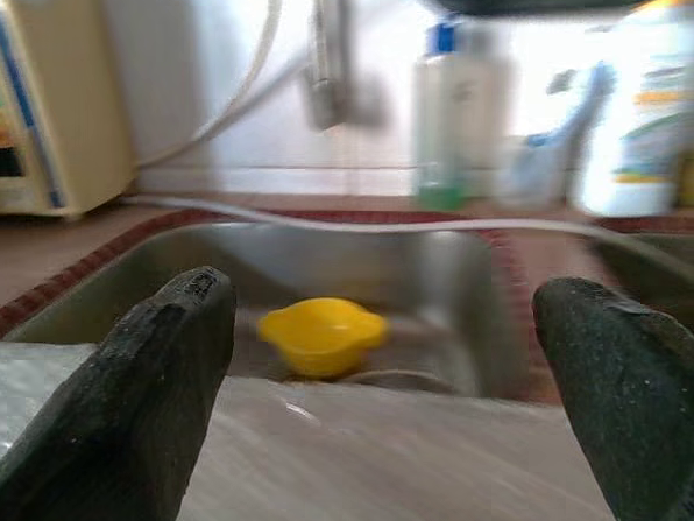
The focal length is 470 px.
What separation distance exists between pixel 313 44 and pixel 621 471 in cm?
56.9

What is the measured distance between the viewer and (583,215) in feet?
1.701

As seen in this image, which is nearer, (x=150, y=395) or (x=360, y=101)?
(x=150, y=395)

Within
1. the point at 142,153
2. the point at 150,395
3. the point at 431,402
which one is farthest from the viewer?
the point at 142,153

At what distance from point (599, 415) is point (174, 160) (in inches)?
25.92

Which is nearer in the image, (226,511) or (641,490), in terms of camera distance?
(641,490)

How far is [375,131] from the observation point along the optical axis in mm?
590

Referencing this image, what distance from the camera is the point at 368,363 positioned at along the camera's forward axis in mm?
532

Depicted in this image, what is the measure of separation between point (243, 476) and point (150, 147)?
0.574 m

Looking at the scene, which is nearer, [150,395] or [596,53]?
[150,395]

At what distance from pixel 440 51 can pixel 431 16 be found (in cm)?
6.8

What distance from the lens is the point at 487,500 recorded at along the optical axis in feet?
0.565

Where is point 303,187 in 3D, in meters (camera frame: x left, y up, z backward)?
(0.061, 0.101, -0.636)

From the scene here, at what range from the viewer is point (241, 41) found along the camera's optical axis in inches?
22.33

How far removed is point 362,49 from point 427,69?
0.098 m

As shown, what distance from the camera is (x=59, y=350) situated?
0.848 ft

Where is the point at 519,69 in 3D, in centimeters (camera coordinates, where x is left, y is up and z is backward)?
(-19.9, 22.0, -53.3)

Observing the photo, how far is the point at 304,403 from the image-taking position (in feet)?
0.722

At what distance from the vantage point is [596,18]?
477mm

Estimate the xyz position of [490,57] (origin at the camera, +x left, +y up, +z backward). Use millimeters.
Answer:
(-165, 233, -532)

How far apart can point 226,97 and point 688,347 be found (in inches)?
24.19

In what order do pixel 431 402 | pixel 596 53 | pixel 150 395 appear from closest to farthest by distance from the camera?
pixel 150 395 < pixel 431 402 < pixel 596 53

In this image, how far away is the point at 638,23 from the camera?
44.5 centimetres
